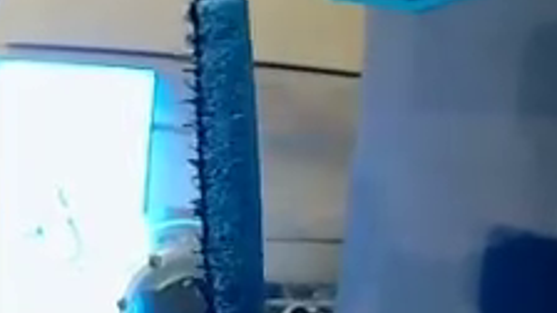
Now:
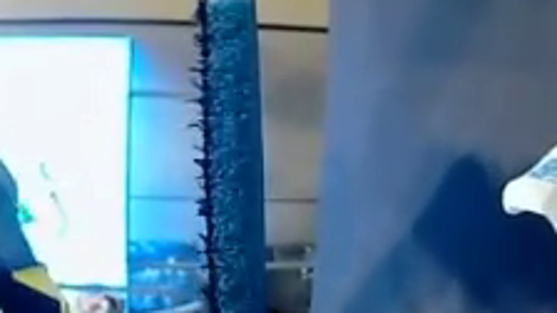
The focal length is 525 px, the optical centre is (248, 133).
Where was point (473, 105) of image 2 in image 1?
[507, 149]
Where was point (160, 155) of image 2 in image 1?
[179, 187]
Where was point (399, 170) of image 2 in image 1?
[429, 208]
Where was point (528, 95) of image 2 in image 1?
out of view
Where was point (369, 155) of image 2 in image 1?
[398, 194]
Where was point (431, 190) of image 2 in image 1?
[462, 227]
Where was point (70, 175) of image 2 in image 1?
[87, 201]
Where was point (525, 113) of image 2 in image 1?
out of view
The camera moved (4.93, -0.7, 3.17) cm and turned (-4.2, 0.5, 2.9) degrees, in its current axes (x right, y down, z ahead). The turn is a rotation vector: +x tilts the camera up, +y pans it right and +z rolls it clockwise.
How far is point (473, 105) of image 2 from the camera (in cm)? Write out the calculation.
Same point in image 1: (507, 149)
Lens distortion: too large to triangulate
Depth ~ 46.8 cm
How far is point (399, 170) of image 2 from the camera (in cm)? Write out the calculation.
Same point in image 1: (429, 208)
Lens distortion: too large to triangulate
Depth ~ 63.2 cm
